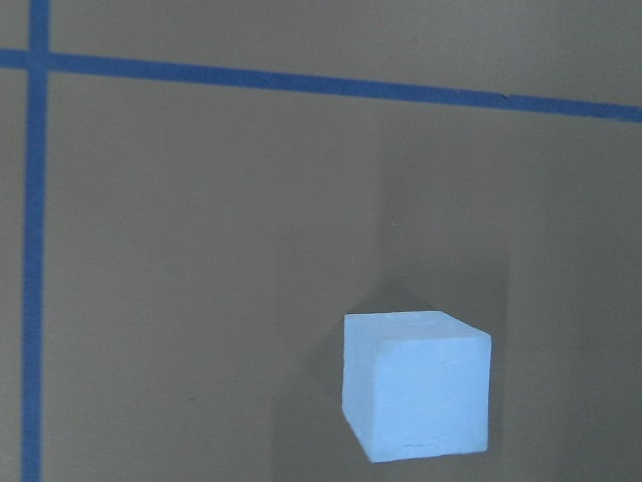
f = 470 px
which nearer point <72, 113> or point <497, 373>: Point <72, 113>.
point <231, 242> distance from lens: 10.7 inches.
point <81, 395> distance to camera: 10.3 inches.
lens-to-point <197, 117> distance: 10.3 inches.
